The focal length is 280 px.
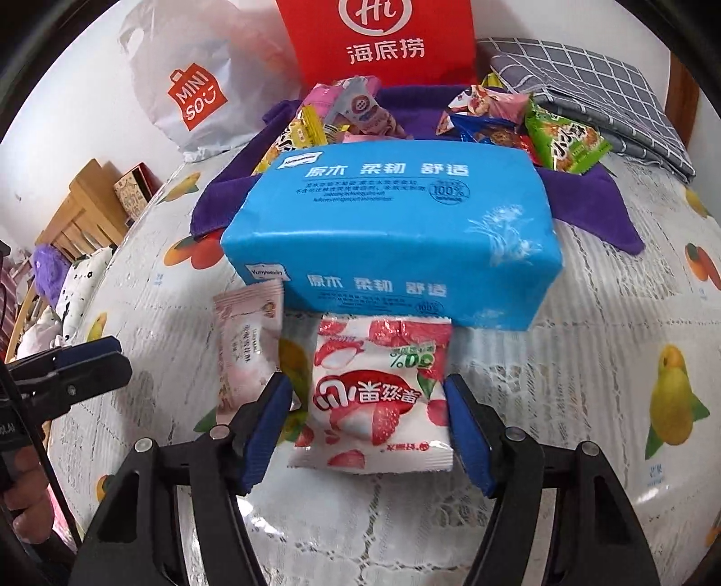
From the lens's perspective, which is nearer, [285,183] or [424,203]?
[424,203]

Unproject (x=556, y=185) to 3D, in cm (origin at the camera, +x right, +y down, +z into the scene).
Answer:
(12.3, -7.9, 13.6)

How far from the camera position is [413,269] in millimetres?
106

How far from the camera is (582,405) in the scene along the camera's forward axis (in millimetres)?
98

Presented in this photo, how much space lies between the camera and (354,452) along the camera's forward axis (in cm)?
10.0

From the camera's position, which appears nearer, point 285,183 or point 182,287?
point 285,183

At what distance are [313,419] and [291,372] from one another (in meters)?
0.037

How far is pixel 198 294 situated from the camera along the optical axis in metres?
0.182

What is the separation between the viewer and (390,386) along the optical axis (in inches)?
4.32

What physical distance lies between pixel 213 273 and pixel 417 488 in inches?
7.75

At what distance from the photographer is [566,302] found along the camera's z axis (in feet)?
0.418

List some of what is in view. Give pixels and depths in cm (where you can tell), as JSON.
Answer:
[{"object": "lychee snack packet", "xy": [378, 397], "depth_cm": 10.8}, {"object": "purple towel", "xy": [586, 198], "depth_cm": 13.4}, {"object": "blue tissue pack", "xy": [392, 230], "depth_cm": 9.8}, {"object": "whole desk", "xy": [608, 315]}]

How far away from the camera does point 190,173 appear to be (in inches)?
13.08

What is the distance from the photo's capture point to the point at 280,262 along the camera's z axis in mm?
123

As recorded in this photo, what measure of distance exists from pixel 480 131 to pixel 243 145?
34.1cm

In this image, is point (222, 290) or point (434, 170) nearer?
point (434, 170)

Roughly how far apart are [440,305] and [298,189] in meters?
0.086

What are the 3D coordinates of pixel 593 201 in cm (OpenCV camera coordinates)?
(15.6, -7.2, 13.2)
